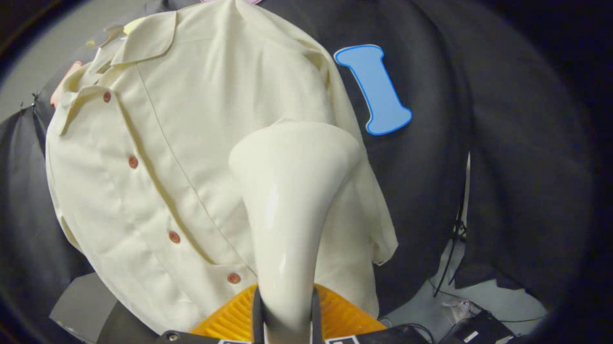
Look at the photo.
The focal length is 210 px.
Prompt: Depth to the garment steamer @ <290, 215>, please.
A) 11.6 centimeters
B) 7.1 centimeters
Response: A

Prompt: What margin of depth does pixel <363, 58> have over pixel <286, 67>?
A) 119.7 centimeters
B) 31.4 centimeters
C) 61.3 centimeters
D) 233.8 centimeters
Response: B

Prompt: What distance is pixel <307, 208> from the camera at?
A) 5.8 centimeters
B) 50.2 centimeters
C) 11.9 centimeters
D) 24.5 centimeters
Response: C

